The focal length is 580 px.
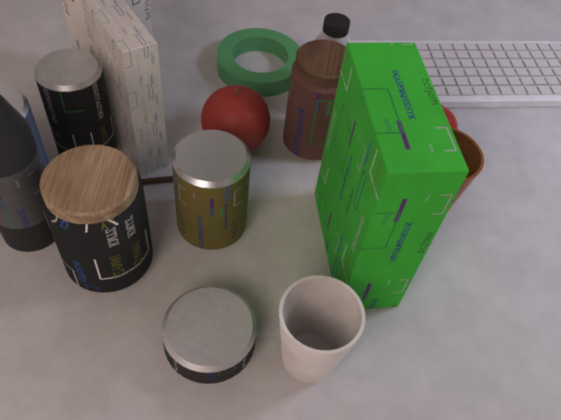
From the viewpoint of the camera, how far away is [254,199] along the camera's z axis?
655mm

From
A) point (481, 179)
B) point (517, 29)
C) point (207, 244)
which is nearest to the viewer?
point (207, 244)

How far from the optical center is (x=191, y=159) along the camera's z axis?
0.537 meters

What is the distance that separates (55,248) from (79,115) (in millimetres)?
138

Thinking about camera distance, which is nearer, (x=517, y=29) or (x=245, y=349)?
(x=245, y=349)

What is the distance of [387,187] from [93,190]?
0.791ft

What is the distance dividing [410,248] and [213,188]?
0.182m

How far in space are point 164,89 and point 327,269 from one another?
0.330m

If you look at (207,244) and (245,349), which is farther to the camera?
(207,244)

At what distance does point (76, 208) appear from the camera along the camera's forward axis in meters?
0.470

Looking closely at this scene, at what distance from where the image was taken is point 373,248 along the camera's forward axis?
0.490 metres

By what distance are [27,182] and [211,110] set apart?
214 mm

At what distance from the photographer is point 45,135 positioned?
2.249 ft

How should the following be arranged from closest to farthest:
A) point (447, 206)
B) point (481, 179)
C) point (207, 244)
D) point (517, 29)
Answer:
point (447, 206) → point (207, 244) → point (481, 179) → point (517, 29)

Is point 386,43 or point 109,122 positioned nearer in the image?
point 386,43

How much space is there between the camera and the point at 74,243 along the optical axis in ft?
1.624

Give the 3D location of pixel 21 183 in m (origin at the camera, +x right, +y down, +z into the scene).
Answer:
(-0.229, -0.023, 0.514)

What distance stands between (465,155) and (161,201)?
0.335 metres

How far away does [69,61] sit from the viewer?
585mm

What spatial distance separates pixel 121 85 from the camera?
0.570 meters

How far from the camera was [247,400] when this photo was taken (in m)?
0.516

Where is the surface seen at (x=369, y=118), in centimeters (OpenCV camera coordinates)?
(6.9, -7.1, 44.9)

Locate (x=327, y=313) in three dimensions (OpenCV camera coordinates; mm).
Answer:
(42, 95, 528)
